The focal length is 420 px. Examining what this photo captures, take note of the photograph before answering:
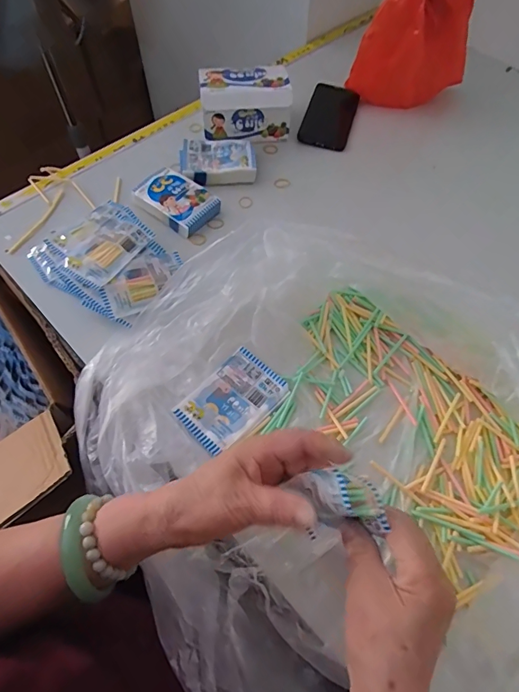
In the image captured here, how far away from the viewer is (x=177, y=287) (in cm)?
47.4

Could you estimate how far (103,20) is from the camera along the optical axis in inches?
42.30

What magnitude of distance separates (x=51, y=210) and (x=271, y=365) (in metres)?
0.380

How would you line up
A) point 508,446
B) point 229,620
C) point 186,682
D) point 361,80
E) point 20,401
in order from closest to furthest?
point 186,682 → point 229,620 → point 508,446 → point 20,401 → point 361,80

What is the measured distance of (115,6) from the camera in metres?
1.067

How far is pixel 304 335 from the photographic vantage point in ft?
1.525

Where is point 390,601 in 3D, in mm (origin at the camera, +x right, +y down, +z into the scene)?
(82, 159, 263)

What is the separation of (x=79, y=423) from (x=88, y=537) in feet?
0.560

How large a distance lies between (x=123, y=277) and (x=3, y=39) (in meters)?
0.852

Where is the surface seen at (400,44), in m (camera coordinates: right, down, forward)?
(0.203, -0.435, 0.608)

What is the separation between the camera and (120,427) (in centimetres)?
41.2

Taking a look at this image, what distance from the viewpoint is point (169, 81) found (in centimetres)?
132.3

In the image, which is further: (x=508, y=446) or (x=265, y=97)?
(x=265, y=97)

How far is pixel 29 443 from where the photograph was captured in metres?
0.469

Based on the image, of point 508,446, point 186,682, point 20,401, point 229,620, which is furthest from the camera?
point 20,401

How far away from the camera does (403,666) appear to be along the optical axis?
24.3cm

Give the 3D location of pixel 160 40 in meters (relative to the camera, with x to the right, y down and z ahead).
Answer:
(-0.287, -0.888, 1.224)

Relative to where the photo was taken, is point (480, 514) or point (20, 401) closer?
point (480, 514)

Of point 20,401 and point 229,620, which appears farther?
point 20,401

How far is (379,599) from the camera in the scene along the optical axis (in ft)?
0.869

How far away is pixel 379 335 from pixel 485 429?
144mm

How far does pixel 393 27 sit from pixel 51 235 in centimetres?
55.2

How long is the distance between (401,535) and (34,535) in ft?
0.877
